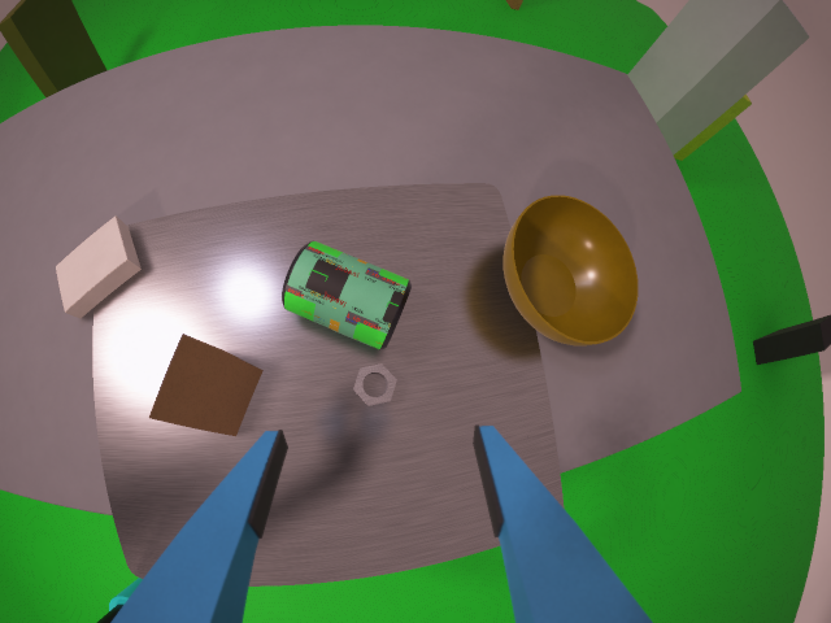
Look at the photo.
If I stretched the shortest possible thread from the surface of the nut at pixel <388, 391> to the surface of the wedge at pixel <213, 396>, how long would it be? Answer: 98 millimeters
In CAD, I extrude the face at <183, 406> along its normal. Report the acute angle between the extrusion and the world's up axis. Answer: 64 deg
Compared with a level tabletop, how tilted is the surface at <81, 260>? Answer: 0 deg
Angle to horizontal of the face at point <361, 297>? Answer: 11 deg
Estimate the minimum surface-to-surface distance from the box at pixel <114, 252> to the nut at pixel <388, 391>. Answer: 298 millimeters
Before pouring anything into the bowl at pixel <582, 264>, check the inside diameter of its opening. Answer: 169 millimeters
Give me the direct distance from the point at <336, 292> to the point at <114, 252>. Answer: 288 millimeters
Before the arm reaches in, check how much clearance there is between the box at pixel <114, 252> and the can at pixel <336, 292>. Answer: 206 millimeters
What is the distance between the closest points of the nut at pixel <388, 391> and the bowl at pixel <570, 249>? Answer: 144 millimeters
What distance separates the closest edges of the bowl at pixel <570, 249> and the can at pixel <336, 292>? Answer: 99 millimeters
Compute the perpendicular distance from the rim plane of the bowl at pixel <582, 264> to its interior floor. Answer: 72 millimeters
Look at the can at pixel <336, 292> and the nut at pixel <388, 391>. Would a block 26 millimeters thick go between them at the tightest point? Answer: no
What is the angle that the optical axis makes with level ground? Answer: 73 deg
